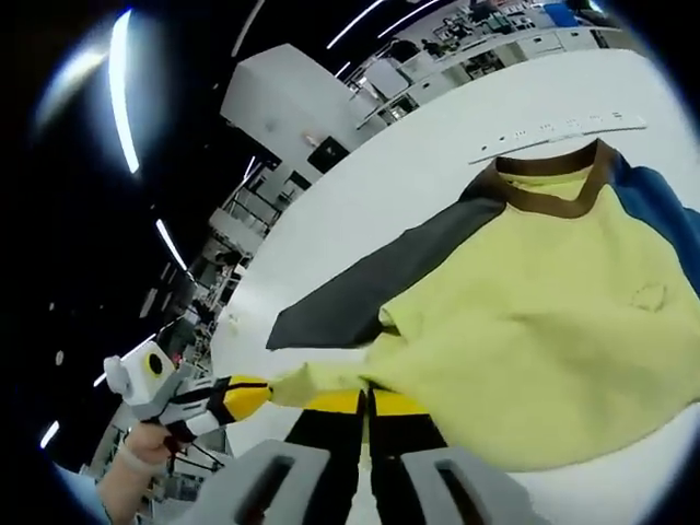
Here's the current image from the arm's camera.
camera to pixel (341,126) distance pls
2207 mm or so.
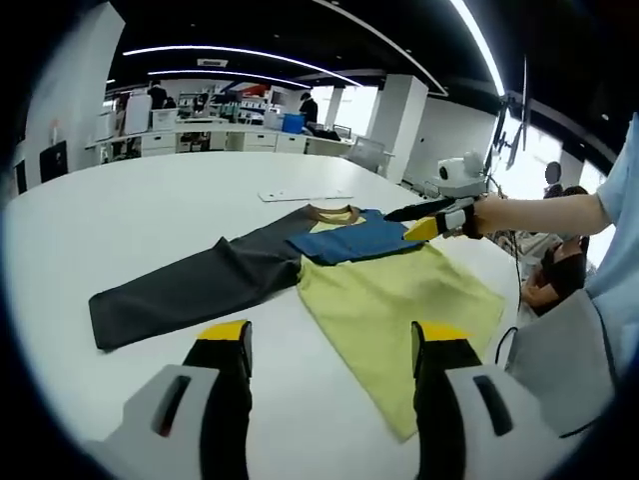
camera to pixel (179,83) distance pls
3714 mm or so.
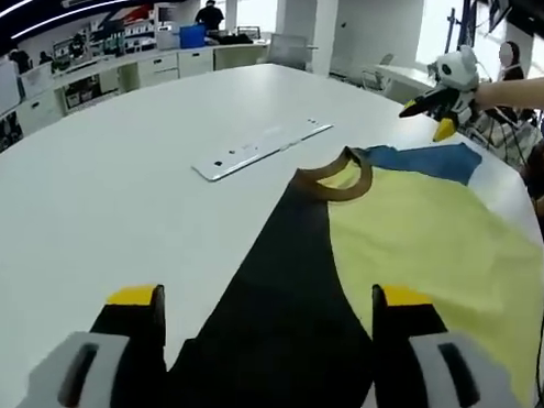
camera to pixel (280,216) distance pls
238 mm or so.
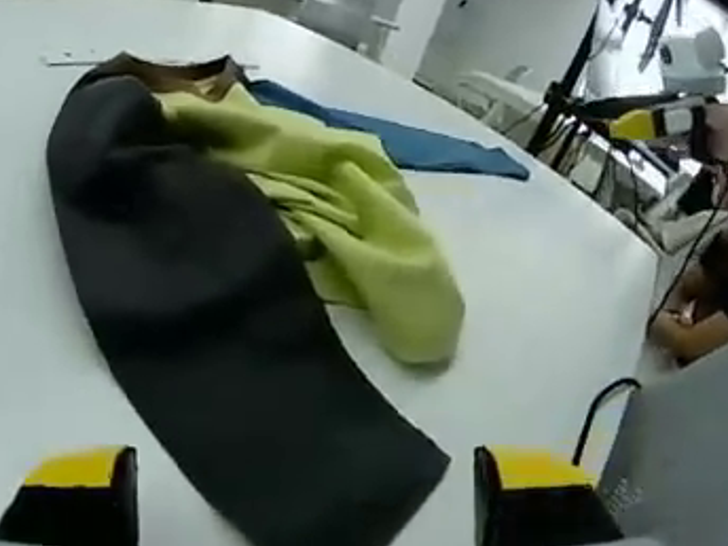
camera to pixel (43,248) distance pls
175 mm or so.
